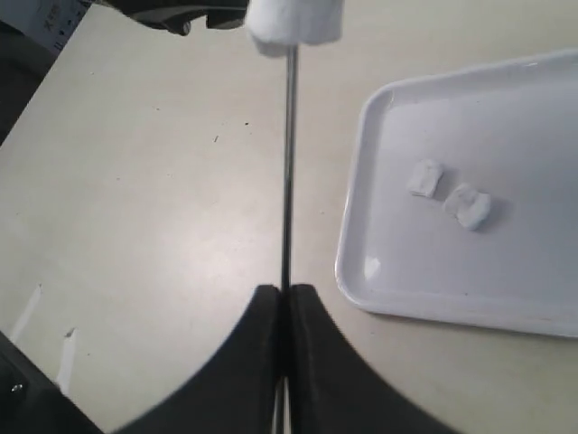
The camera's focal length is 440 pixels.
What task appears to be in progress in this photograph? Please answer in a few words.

Threading white pieces onto a skewer

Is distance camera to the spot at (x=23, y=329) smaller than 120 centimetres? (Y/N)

Y

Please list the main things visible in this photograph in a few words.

Thin rod, white chunks, pale tray, light tabletop, black gripper parts

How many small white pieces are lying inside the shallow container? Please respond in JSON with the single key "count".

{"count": 2}

